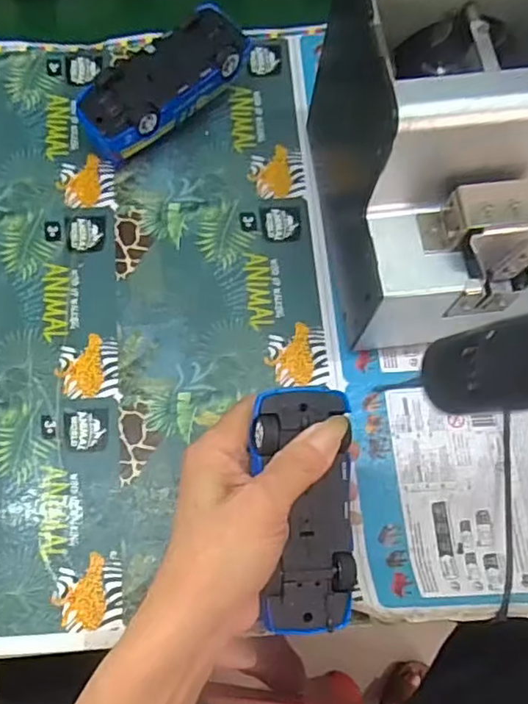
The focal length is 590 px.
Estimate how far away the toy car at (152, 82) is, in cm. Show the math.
Edges: (84, 136), (241, 31)
Physical size ≈ 13.7 cm
Size in the image = sqrt((241 - 84)^2 + (136 - 31)^2) = 189 px
Depth = focal length * physical size / size in the image = 590 * 13.7 / 189 = 42.8 cm
